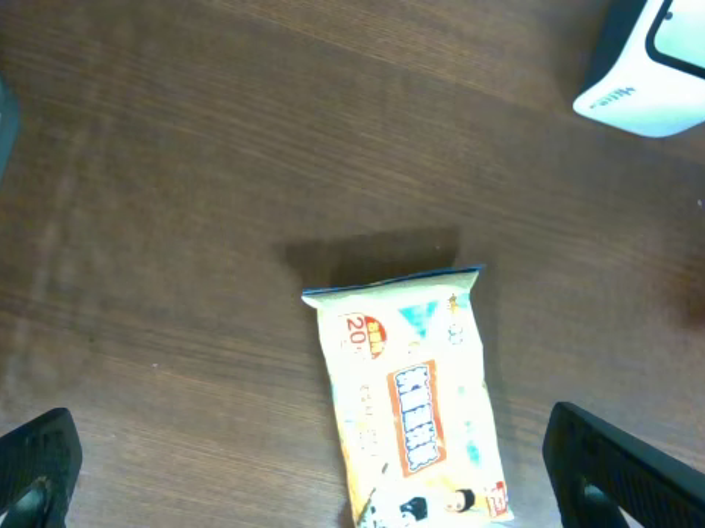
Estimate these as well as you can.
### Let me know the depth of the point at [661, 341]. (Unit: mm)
429 mm

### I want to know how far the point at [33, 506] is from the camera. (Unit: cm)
8 cm

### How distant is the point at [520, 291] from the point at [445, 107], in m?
0.16 m

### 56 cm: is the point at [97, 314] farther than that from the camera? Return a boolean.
false

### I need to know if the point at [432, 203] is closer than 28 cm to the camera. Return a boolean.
false

